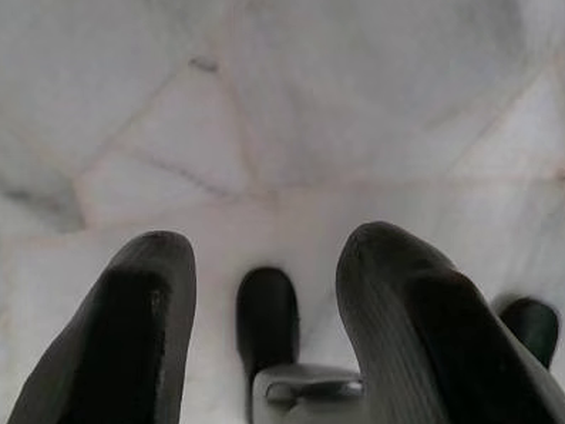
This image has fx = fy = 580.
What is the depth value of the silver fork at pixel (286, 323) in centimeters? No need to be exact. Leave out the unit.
Not in view.
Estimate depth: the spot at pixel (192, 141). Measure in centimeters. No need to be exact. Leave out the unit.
67
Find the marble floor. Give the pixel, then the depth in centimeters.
(192, 41), 67cm
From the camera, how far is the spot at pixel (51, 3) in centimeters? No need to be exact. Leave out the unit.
66
